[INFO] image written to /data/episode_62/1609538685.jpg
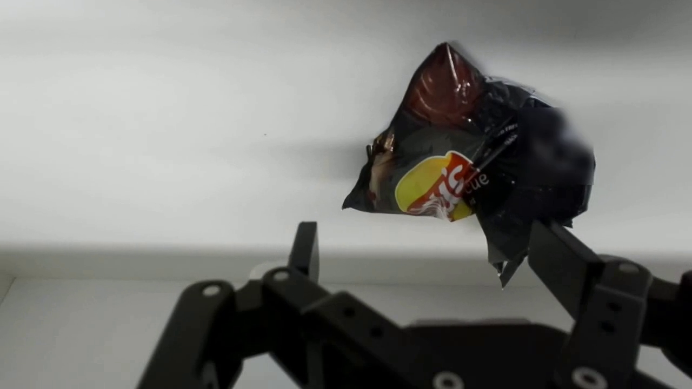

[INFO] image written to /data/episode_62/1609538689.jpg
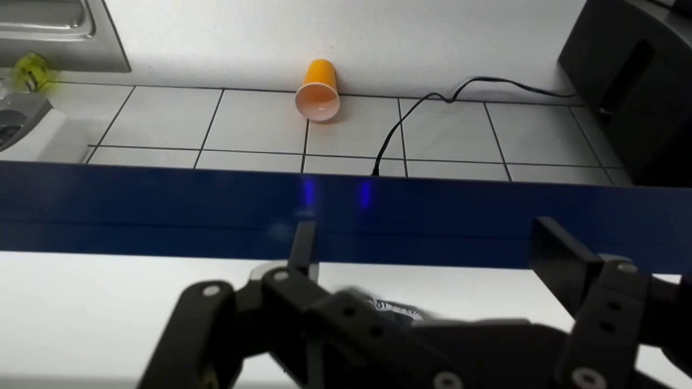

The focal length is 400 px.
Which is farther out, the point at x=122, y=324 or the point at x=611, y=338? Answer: the point at x=122, y=324
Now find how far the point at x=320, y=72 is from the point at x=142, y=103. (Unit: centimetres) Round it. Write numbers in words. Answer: thirty-nine centimetres
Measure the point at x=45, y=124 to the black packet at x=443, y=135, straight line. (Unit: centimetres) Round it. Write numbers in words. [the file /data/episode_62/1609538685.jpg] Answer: twenty-five centimetres
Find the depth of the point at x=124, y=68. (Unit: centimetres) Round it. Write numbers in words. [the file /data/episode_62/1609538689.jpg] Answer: eighty-seven centimetres
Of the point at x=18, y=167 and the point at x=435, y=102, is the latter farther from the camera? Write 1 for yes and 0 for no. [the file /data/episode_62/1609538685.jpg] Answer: 0
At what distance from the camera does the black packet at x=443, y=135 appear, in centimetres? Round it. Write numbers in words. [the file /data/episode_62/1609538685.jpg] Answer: eighteen centimetres
